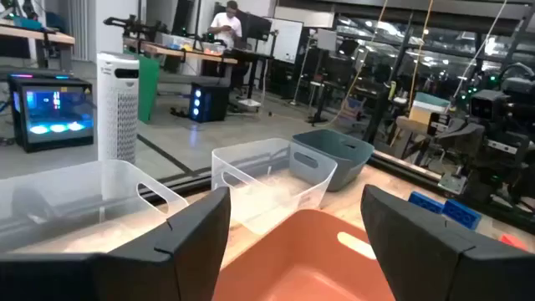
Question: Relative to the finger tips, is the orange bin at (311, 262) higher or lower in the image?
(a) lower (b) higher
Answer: (a) lower

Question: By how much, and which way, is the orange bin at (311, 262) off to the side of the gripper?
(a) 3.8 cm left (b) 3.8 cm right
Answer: (b) 3.8 cm right

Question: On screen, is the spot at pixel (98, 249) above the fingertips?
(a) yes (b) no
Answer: (b) no

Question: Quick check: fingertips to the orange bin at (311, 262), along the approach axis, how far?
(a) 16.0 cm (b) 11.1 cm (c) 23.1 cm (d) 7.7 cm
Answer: (a) 16.0 cm

